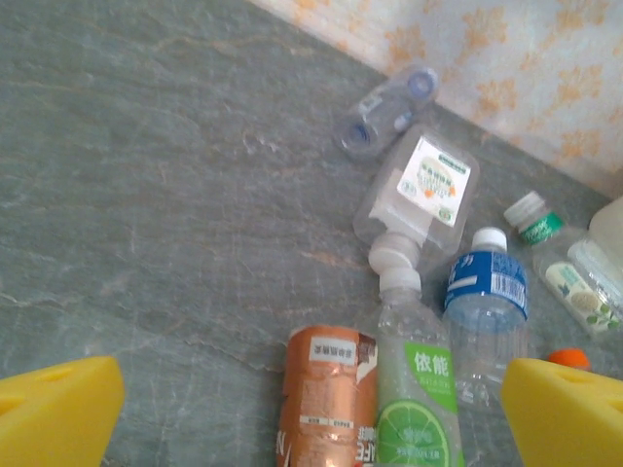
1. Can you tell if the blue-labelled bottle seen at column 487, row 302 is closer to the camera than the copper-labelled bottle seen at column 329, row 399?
No
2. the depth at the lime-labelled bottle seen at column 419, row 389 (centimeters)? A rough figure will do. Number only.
24
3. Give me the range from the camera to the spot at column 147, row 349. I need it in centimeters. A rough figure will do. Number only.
25
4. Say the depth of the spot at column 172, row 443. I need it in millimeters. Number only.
227
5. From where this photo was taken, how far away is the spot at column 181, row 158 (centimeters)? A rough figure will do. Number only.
33
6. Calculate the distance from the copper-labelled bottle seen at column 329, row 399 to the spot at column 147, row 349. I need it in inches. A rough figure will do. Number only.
5
